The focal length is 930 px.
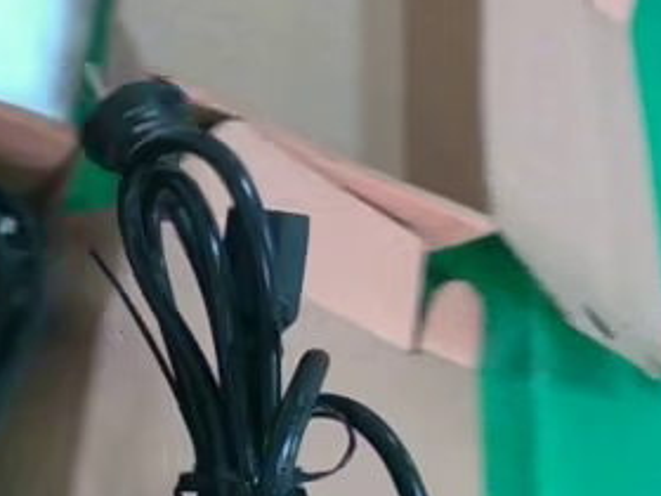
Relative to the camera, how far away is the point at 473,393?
0.474 metres

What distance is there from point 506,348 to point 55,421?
27.1cm

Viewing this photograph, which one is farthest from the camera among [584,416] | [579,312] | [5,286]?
[584,416]

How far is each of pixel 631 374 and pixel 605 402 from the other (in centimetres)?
3.5

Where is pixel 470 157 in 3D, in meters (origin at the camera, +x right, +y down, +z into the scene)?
(0.067, -0.045, 0.460)

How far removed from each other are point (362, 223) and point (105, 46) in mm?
132

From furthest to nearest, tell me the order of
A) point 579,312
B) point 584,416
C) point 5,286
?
point 584,416, point 579,312, point 5,286

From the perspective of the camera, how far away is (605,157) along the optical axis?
61.3 cm

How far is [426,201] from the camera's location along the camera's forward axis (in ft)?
1.347

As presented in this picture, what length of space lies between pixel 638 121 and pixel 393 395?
0.337 metres

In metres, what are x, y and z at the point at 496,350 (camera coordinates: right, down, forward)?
(0.083, 0.052, 0.493)

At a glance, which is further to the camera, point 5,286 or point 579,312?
point 579,312

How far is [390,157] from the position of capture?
1.588 feet

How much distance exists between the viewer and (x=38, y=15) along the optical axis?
36.9 cm

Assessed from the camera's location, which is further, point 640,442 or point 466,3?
point 640,442

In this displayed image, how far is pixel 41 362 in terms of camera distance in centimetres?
30.6

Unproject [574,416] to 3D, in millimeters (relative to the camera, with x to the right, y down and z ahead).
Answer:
(128, 89, 521)

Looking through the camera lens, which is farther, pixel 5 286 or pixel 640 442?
pixel 640 442

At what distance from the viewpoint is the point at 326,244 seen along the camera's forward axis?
0.388 m

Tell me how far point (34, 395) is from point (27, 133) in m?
0.087

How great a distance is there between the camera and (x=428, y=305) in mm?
459

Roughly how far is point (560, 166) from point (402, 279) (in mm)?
157

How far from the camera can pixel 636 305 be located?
1.912ft
